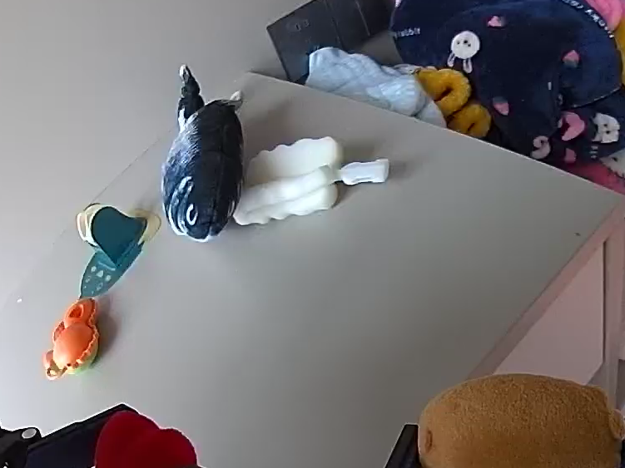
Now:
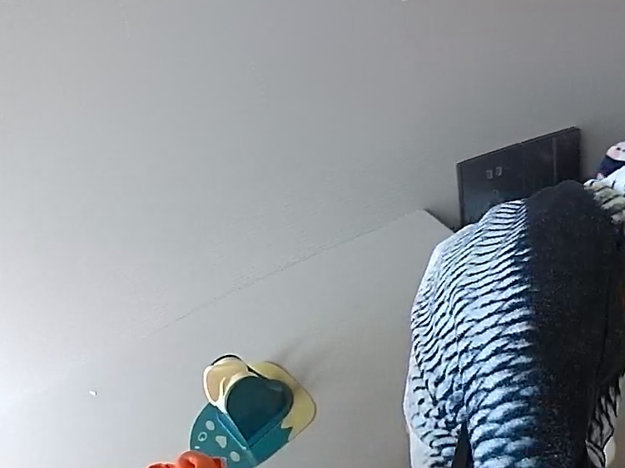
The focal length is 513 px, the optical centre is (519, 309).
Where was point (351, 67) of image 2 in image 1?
out of view
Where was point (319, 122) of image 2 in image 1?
[143, 29]
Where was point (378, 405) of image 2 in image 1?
hidden
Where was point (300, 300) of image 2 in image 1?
[156, 164]
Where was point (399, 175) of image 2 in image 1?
[219, 50]
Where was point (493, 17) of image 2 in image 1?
out of view
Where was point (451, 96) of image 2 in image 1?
out of view
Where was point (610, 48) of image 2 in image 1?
out of view
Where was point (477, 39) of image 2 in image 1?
out of view
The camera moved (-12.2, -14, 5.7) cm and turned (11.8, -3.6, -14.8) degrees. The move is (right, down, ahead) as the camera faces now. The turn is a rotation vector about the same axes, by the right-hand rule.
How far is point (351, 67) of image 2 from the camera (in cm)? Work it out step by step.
Same point in image 1: out of view, so can't triangulate
Depth by eye ≈ 38.5 cm
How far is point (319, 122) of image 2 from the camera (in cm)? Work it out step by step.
Same point in image 1: (143, 29)
Lens distortion: too large to triangulate
Depth by eye ≈ 39.6 cm
